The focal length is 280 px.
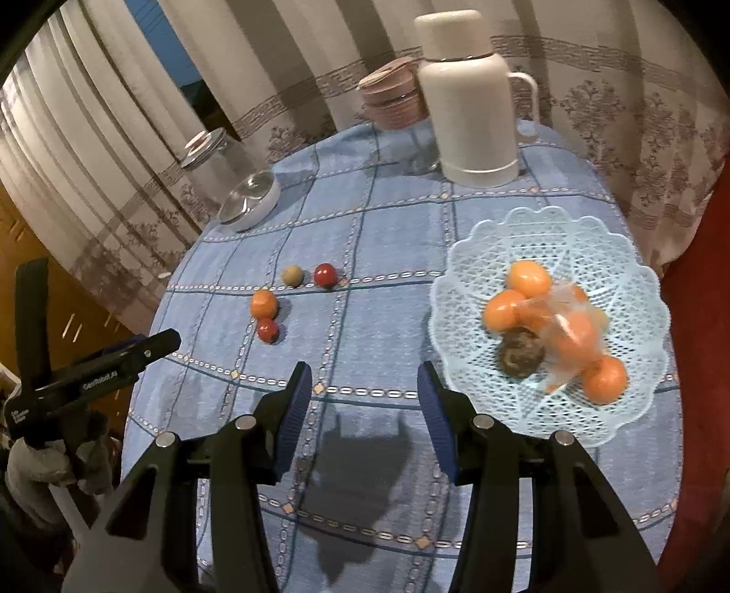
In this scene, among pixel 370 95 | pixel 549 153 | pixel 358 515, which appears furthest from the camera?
pixel 549 153

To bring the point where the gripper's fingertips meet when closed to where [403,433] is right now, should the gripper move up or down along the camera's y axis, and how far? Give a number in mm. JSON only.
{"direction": "down", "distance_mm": 79}

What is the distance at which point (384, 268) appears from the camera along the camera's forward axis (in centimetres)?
32.5

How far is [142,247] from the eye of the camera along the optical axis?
919 millimetres

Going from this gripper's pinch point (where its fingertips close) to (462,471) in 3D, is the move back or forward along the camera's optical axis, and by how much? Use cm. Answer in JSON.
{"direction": "back", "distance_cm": 6.6}

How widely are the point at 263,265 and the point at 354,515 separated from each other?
0.357 m

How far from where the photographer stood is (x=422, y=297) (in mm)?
287

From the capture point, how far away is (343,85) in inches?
15.53

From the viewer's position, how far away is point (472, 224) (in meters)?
0.308

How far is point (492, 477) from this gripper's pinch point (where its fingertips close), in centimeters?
8.2

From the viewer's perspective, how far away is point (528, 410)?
0.177 metres

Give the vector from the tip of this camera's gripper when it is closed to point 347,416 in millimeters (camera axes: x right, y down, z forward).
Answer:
(-15, 74, 118)

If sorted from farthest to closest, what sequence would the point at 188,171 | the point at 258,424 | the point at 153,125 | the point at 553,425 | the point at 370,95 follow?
the point at 153,125 → the point at 188,171 → the point at 370,95 → the point at 553,425 → the point at 258,424

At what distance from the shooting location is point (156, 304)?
4.432 feet

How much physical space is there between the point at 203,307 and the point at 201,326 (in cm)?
3.7

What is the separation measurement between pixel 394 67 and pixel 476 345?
0.345 m

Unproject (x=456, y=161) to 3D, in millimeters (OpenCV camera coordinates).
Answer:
(130, -188, 338)

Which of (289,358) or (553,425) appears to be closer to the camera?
(553,425)

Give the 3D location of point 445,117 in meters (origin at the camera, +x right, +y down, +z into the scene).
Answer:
(0.105, -0.226, 0.288)

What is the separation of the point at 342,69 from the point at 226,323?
0.472m

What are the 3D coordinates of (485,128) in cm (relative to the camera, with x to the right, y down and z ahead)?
(15.1, -20.9, 27.4)

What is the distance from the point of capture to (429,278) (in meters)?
0.295

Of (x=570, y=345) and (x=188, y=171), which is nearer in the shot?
(x=570, y=345)

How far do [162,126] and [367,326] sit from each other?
715 millimetres

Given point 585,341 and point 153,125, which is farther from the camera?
point 153,125

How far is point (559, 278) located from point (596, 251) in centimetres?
5.0

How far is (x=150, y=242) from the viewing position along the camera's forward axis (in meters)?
0.800
